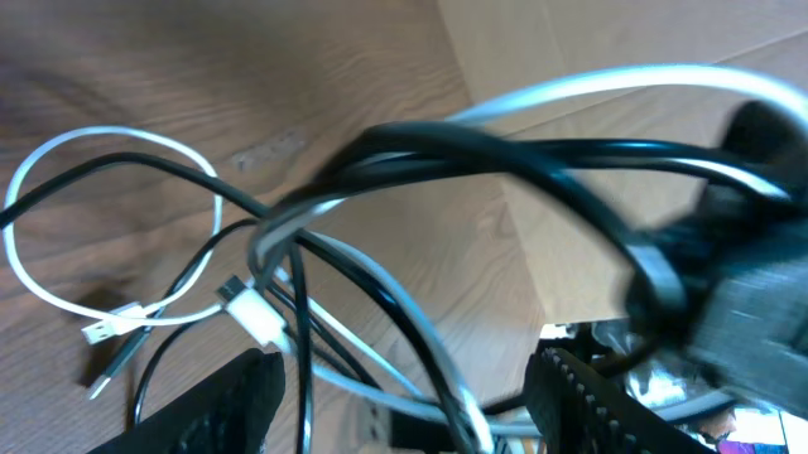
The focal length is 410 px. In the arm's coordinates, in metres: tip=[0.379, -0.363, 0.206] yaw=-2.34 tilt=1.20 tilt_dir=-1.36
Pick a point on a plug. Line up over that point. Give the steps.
Plug: at (107, 328)
Where the gripper would land: (62, 389)
Gap right in the image ≈ 0.011 m
Gap up in the image ≈ 0.033 m
Image right, in the arm's axes = (cos(yaw), sin(yaw)) = (cos(-2.34), sin(-2.34)) = (-0.696, -0.718)
Image up, in the arm's axes = (-sin(yaw), cos(yaw)) = (0.718, -0.696)
Move = gap right * image right + gap up * image up = 0.011 * (-0.696, -0.718) + 0.033 * (0.718, -0.696) = (0.016, -0.031) m
Target = tip + move = (0.379, -0.363) + (0.016, -0.031) = (0.395, -0.394) m
Length of the move = sqrt(0.016^2 + (-0.031)^2) = 0.035 m
Already lined up (within 0.02 m)? 0.035 >= 0.02, so no
